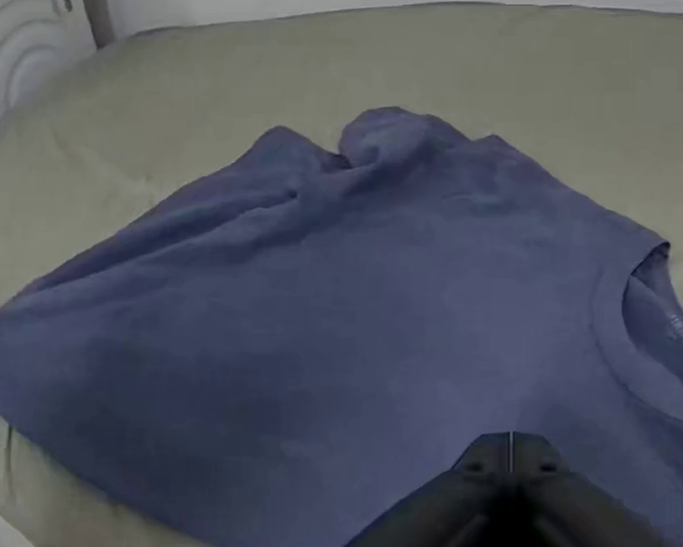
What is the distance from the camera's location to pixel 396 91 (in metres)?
0.57

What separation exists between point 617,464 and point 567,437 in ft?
0.09

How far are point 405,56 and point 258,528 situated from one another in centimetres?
65.8

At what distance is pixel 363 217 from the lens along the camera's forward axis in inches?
14.19

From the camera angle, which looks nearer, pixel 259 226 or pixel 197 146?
pixel 259 226

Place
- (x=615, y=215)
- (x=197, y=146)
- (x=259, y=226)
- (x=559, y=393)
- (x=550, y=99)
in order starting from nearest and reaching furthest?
1. (x=559, y=393)
2. (x=615, y=215)
3. (x=259, y=226)
4. (x=550, y=99)
5. (x=197, y=146)

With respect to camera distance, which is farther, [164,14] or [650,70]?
[164,14]

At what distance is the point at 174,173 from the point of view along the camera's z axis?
523mm

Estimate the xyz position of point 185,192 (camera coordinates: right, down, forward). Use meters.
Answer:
(-0.144, -0.068, 0.422)

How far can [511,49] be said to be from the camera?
63.6cm

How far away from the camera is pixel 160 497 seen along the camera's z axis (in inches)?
9.22

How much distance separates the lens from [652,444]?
184mm

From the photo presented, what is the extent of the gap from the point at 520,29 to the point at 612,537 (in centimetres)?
84.5

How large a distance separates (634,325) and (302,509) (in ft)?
0.67

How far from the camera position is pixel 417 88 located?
1.860 ft

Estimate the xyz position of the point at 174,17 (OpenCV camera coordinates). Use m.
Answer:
(-0.581, -0.757, 1.343)

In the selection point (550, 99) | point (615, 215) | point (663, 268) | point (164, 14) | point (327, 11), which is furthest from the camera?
point (164, 14)

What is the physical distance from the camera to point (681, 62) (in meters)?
0.51

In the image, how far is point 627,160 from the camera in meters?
0.36

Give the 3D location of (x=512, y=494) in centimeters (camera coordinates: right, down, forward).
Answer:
(3.0, 4.4, 8.4)

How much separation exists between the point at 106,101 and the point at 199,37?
0.40m

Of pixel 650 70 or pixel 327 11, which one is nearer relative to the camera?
pixel 650 70

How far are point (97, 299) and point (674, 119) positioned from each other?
55.9 cm
